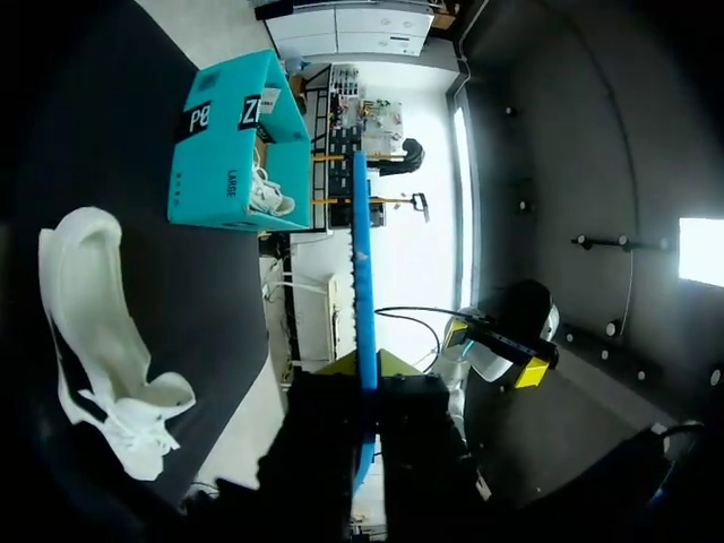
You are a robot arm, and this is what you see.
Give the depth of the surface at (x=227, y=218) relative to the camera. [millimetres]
Approx. 307 mm
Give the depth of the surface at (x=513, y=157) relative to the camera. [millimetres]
Approx. 2813 mm
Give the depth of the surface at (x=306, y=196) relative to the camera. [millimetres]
Approx. 645 mm
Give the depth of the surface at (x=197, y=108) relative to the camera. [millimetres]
Approx. 240 mm
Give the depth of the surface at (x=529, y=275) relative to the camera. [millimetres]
Approx. 2752 mm
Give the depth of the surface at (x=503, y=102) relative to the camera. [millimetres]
Approx. 2670 mm
